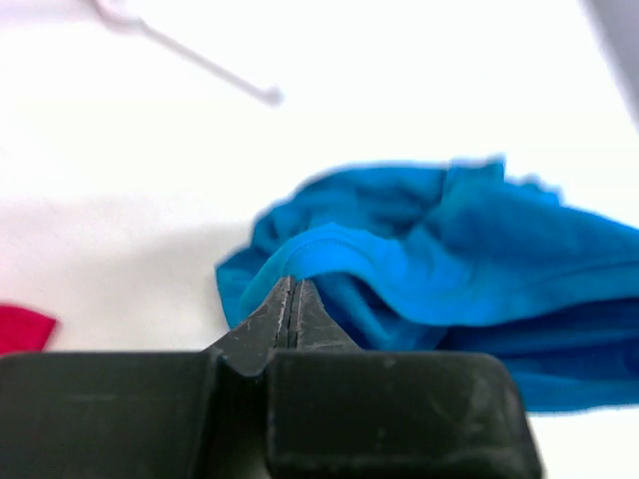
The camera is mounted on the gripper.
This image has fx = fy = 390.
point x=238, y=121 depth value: 16.3 in
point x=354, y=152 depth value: 16.9 in
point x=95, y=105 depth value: 15.4 in
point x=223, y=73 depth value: 16.1 in
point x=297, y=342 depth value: 3.4 in
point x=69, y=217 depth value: 14.1 in
